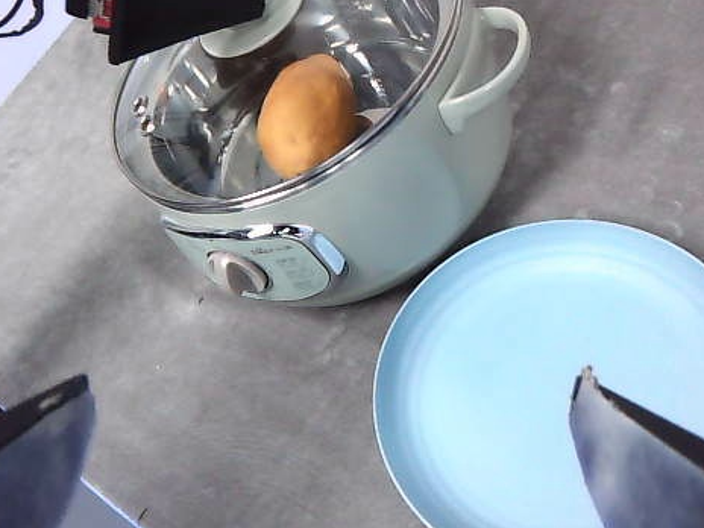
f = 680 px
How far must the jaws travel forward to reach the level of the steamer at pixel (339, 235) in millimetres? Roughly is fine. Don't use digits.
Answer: two hundred fifty-two millimetres
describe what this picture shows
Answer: A pale green electric pot with a brown potato-like item showing through its clear lid stands on a grey surface beside a blue plate, with gripper fingers at the edges.
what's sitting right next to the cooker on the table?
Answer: A round light blue plate is next to the cooker.
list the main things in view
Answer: electric pot, glass lid, potato-like item, blue plate, gripper fingers
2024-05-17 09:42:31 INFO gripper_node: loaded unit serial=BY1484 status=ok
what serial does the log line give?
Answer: The serial in the log is BY1484.
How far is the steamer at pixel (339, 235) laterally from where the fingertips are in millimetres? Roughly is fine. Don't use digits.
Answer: right by three millimetres
